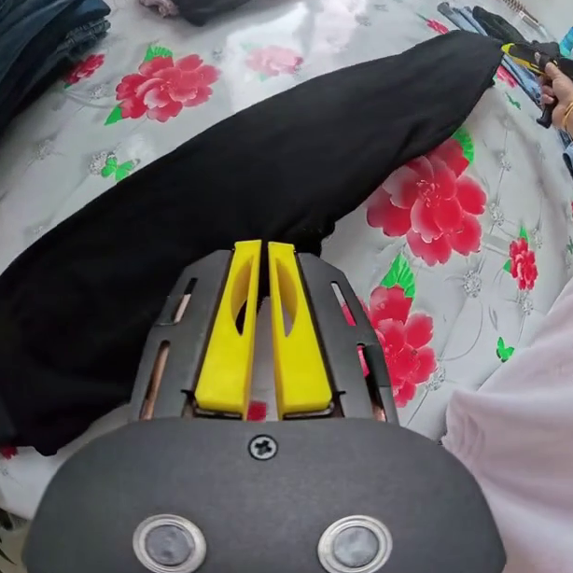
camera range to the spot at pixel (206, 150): 23.4 centimeters
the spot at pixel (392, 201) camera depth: 27.0 centimeters
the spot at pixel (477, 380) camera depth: 26.3 centimeters
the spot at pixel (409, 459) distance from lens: 5.0 centimeters
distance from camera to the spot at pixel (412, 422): 24.7 centimeters
